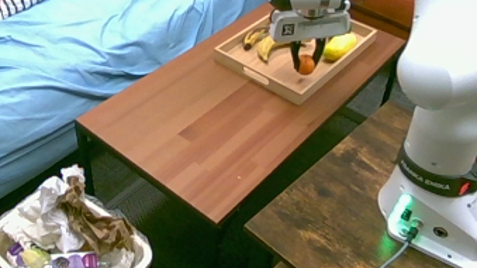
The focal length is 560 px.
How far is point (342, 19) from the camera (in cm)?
137.3
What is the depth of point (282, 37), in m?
1.37
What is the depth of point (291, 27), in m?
1.36
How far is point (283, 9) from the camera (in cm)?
120.8
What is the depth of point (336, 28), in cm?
138.6
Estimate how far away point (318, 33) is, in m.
1.38
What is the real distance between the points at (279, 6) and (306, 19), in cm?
16.7
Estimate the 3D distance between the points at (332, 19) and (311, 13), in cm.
8.0
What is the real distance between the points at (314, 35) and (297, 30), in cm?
5.0
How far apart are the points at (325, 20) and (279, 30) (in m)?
0.12
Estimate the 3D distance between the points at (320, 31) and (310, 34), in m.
0.03
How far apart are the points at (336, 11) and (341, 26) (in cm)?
5.6
